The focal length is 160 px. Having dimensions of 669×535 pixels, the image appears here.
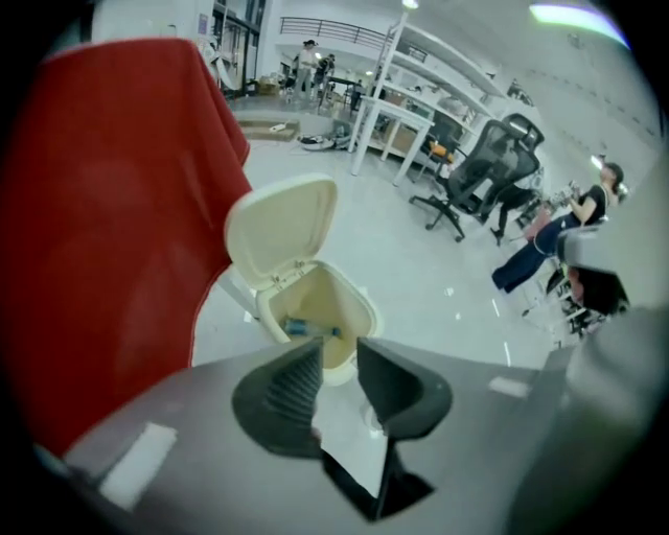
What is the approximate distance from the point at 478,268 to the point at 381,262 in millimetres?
1130

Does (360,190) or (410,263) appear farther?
(360,190)

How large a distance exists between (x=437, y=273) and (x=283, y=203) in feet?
3.919

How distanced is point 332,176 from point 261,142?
1171 millimetres

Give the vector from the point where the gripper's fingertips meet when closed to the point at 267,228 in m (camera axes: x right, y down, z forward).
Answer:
(-0.100, -0.096, 0.088)

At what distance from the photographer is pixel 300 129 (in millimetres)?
2073

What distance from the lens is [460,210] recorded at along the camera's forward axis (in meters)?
1.085

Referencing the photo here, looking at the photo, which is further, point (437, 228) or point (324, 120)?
point (324, 120)

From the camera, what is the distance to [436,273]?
103.9 cm

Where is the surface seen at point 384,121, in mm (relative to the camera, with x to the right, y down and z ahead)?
(830, -2392, 2129)

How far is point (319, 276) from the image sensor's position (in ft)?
1.380

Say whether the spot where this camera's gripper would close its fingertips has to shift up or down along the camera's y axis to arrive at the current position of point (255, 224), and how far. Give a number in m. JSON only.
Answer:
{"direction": "up", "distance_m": 0.097}

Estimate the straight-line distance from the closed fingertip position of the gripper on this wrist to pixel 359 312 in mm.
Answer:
306

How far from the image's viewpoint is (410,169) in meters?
2.138

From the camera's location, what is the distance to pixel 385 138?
1.988m

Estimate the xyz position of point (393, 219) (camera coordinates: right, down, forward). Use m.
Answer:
(0.483, -0.338, 1.257)

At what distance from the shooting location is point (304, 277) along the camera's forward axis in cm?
39.0

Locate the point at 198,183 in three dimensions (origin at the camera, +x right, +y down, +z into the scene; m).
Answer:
(-0.143, -0.080, 0.122)

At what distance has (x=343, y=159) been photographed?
1740 mm

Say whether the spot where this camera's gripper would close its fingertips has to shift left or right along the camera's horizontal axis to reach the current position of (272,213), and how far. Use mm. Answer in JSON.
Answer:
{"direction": "left", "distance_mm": 86}

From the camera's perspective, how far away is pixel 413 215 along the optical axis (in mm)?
1373

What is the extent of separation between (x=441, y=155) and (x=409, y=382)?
245.7 cm

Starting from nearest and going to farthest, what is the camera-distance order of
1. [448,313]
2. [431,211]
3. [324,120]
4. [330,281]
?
1. [330,281]
2. [448,313]
3. [431,211]
4. [324,120]

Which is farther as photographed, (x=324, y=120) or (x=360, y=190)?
(x=324, y=120)

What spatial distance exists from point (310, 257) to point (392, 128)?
2.552m

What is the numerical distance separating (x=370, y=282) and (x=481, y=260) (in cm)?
140.2

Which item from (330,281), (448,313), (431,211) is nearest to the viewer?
(330,281)
